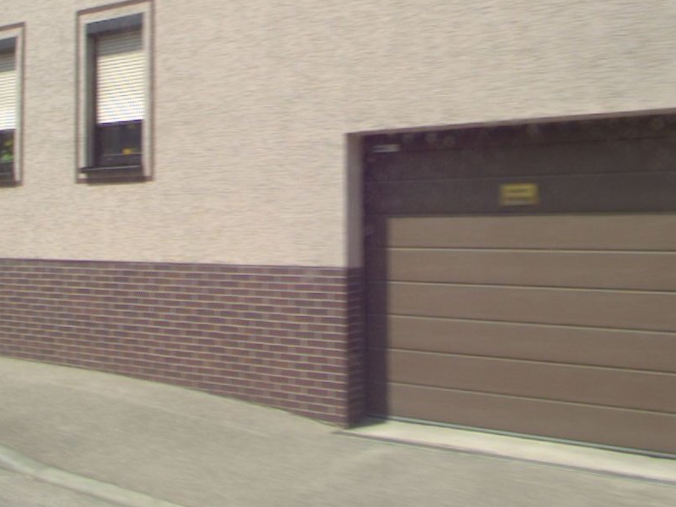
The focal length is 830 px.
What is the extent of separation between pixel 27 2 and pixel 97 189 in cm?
213

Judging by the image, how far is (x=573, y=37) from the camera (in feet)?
17.9

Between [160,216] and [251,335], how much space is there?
4.49ft

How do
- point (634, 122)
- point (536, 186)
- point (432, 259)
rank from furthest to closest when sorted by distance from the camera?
point (432, 259) > point (536, 186) > point (634, 122)

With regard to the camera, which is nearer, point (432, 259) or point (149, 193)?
point (432, 259)

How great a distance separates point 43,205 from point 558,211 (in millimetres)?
4918

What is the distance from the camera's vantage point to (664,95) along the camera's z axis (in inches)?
204

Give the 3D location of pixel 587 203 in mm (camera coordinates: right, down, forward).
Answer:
(1674, -331, 5761)

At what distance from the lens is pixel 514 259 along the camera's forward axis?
237 inches

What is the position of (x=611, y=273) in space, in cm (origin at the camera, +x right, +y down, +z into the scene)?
(180, 12, 570)

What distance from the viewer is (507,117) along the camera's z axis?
5661mm

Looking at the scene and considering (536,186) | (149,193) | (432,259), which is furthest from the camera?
(149,193)

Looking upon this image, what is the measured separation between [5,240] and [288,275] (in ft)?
11.4

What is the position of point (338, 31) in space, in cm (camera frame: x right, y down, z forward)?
(0, -163, 629)

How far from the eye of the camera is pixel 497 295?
19.9 ft

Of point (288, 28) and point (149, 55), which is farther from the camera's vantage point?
point (149, 55)

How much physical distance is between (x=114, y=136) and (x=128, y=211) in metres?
1.02

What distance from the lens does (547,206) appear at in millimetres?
5886

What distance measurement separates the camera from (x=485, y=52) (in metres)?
5.72

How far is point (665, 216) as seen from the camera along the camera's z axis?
5505mm

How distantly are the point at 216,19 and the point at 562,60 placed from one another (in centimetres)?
293

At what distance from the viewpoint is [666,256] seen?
5.52m

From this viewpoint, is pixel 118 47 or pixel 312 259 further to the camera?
pixel 118 47
